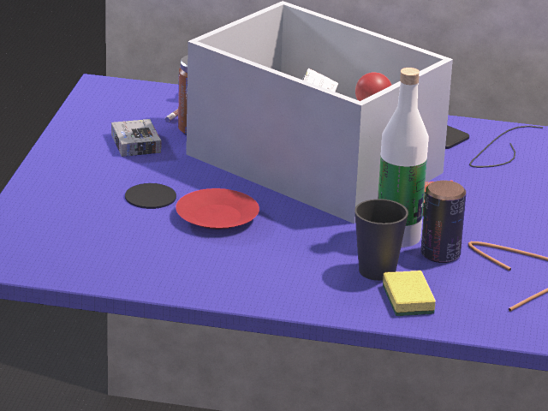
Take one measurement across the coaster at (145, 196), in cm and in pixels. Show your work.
Real span ~ 8.7 cm
Endpoints: (125, 196), (175, 196)
Span in pixels = 175 - 125 = 50 px
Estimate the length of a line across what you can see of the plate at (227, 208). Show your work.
Real span ~ 13.9 cm
Endpoints: (176, 208), (259, 208)
Span in pixels = 259 - 176 = 83 px
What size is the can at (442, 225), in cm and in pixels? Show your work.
Real span ~ 13.4 cm
Endpoints: (439, 262), (446, 180)
Span in pixels = sqrt((446 - 439)**2 + (262 - 180)**2) = 82 px
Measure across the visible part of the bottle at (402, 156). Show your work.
Real span ~ 7.5 cm
Endpoints: (380, 155), (426, 158)
Span in pixels = sqrt((426 - 380)**2 + (158 - 155)**2) = 46 px
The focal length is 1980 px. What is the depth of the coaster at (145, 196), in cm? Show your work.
Depth = focal length * real span / span in pixels = 1980 * 8.7 / 50 = 344.5 cm
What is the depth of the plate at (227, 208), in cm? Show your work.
Depth = focal length * real span / span in pixels = 1980 * 13.9 / 83 = 331.6 cm
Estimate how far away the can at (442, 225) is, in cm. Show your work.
Depth = focal length * real span / span in pixels = 1980 * 13.4 / 82 = 323.6 cm
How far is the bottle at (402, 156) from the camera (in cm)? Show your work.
Depth = focal length * real span / span in pixels = 1980 * 7.5 / 46 = 322.8 cm
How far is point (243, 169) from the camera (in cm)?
346.9
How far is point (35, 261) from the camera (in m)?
3.190
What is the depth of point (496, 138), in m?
3.646
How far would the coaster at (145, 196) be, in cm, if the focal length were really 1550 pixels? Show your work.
Depth = focal length * real span / span in pixels = 1550 * 8.7 / 50 = 269.7 cm
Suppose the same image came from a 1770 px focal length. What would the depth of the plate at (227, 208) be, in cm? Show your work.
Depth = focal length * real span / span in pixels = 1770 * 13.9 / 83 = 296.4 cm
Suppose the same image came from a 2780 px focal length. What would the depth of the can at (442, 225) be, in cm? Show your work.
Depth = focal length * real span / span in pixels = 2780 * 13.4 / 82 = 454.3 cm
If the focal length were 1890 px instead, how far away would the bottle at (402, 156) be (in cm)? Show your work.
Depth = focal length * real span / span in pixels = 1890 * 7.5 / 46 = 308.2 cm
